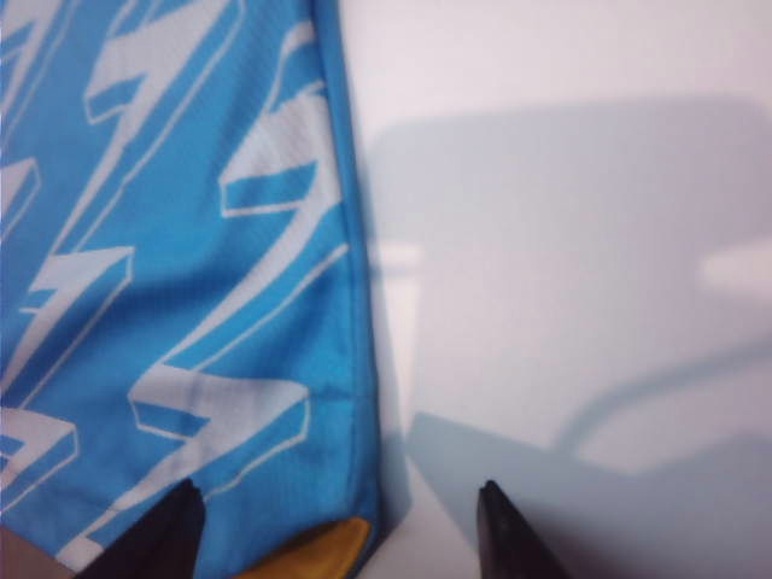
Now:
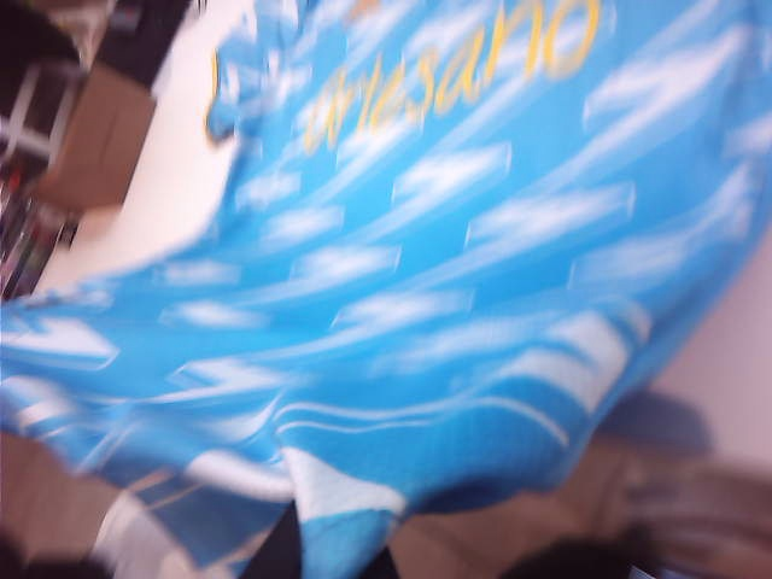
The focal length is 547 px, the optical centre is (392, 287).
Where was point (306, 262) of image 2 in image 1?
out of view
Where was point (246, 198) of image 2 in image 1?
out of view
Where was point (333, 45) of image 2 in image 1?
out of view
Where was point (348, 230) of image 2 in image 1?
out of view
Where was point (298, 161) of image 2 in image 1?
out of view
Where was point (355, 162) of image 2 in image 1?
out of view
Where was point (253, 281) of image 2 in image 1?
out of view
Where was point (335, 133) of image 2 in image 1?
out of view
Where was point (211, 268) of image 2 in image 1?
out of view
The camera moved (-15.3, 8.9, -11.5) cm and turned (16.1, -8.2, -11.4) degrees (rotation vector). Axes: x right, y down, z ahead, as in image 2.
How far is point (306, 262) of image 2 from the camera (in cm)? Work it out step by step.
In image 1: out of view, so can't triangulate
Depth ≈ 37.6 cm
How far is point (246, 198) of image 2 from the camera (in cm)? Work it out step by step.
In image 1: out of view, so can't triangulate
Depth ≈ 46.1 cm
